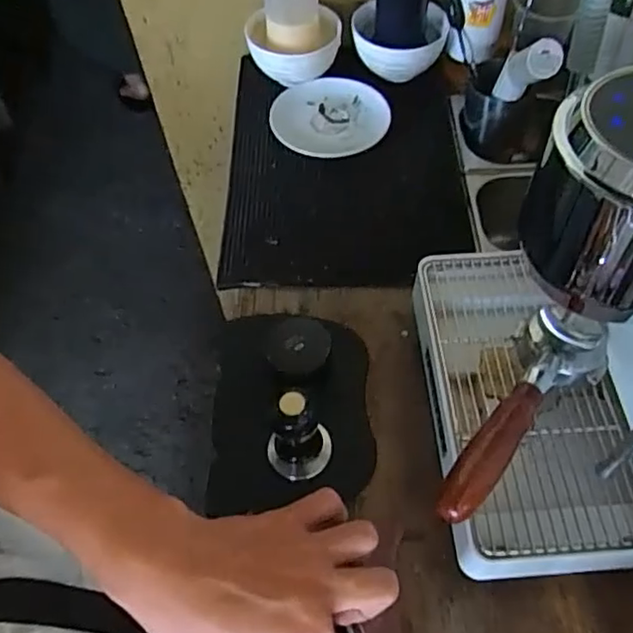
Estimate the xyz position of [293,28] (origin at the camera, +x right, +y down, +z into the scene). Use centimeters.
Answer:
(-2.9, -37.1, 79.2)

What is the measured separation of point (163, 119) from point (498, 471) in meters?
0.814

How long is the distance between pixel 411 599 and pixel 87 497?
30.2 centimetres

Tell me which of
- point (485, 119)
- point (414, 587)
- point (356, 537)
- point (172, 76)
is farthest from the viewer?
point (172, 76)

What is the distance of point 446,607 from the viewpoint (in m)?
0.469

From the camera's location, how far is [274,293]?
0.650 metres

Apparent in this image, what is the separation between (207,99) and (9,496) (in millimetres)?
829

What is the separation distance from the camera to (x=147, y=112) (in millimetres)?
2118

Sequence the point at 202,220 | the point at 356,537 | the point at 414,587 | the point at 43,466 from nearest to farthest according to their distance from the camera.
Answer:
the point at 43,466
the point at 356,537
the point at 414,587
the point at 202,220

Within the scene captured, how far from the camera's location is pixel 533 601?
1.536 ft

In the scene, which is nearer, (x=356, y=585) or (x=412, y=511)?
(x=356, y=585)

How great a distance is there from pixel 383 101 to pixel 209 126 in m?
0.343

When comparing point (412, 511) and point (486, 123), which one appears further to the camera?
point (486, 123)

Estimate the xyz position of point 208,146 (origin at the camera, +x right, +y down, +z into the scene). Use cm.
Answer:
(-18.4, -29.0, 104.7)

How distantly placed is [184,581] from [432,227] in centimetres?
59.7

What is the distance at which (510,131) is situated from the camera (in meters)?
0.772

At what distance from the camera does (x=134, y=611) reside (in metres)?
0.278

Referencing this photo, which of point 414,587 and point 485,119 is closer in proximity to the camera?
point 414,587

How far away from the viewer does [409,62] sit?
81.3cm

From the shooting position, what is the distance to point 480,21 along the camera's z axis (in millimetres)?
781

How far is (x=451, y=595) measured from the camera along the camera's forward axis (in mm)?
474

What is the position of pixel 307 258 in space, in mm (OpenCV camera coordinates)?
(-13, -79, 841)

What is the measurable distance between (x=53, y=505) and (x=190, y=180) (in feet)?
2.957
